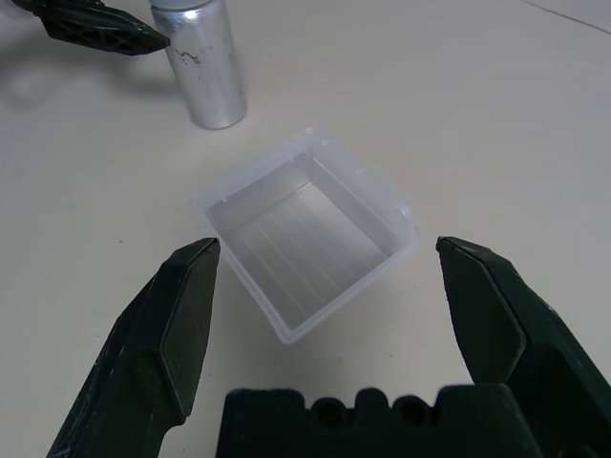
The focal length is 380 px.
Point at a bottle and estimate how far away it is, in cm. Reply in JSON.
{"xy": [196, 24], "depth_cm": 28.1}
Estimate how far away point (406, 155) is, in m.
0.33
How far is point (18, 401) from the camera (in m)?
0.23
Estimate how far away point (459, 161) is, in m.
0.32
